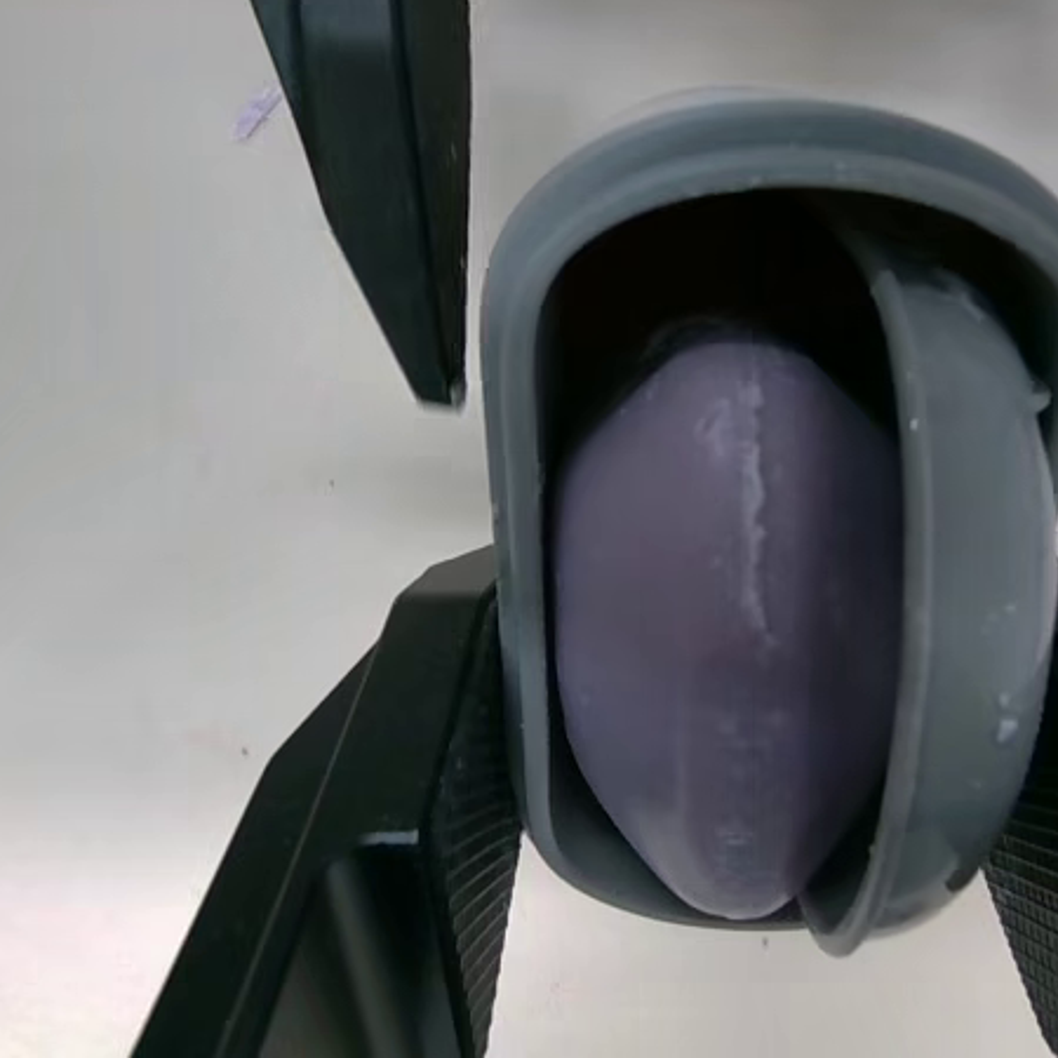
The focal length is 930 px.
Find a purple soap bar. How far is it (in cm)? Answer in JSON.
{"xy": [730, 506], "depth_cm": 5.6}
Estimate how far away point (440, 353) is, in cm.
6.3
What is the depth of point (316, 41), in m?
0.066
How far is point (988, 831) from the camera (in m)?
0.062
